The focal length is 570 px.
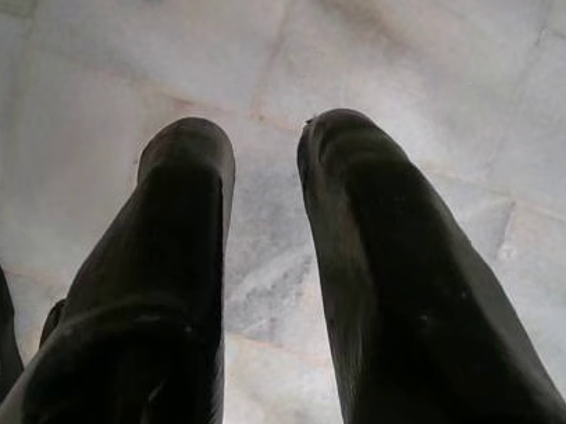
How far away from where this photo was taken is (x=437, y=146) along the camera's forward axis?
2.191 feet

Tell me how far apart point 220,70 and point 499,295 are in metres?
0.58

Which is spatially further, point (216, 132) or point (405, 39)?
point (405, 39)

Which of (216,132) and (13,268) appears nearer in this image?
(216,132)

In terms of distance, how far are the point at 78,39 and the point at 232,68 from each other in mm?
183

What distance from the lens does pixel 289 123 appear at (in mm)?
654

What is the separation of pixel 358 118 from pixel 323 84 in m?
0.55

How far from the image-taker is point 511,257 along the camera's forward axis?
2.254 ft

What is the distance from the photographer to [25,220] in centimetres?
64.6

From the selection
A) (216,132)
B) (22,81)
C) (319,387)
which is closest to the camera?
(216,132)

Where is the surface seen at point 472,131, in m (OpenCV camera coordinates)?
(0.222, -0.095, 0.668)

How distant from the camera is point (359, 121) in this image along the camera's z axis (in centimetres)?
11.4

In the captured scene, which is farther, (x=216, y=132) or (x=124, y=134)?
(x=124, y=134)

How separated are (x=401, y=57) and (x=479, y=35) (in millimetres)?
94

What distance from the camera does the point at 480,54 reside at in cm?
65.9

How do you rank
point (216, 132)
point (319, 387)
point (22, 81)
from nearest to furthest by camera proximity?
point (216, 132)
point (22, 81)
point (319, 387)

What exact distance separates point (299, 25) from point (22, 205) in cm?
38.8

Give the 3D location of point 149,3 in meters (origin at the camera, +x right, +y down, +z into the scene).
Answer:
(-0.154, -0.241, 0.628)

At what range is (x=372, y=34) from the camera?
0.65m

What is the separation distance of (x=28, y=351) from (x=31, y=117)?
0.28 m

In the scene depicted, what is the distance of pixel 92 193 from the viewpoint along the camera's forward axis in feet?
2.12

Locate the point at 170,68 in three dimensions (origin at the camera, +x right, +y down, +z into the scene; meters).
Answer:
(-0.131, -0.167, 0.638)

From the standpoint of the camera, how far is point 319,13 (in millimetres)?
642
